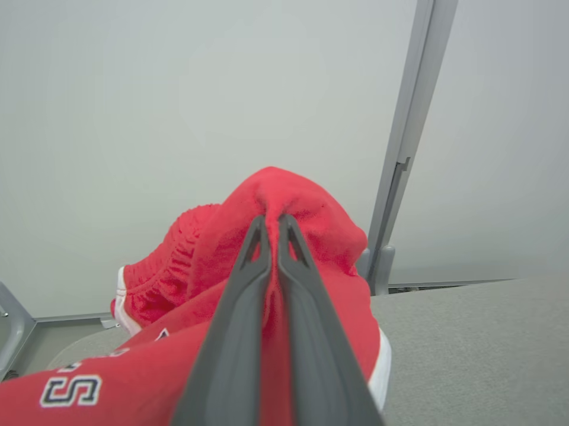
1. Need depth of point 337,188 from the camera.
~653 millimeters
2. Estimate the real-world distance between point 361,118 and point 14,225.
~797 millimeters
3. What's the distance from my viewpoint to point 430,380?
~386 millimeters
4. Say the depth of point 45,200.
~605 millimeters
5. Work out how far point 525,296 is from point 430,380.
~272 millimeters
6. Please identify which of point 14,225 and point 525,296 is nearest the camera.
point 525,296
